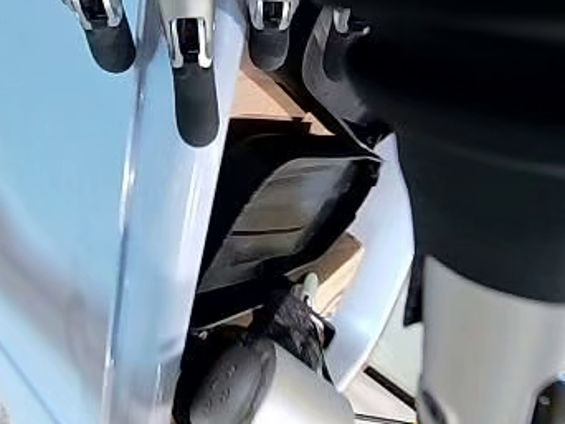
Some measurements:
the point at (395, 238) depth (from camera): 0.62 m.
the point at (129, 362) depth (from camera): 0.24 m.
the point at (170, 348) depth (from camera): 0.24 m.
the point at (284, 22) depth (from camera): 0.15 m.
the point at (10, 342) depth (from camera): 0.38 m.
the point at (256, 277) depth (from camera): 0.46 m.
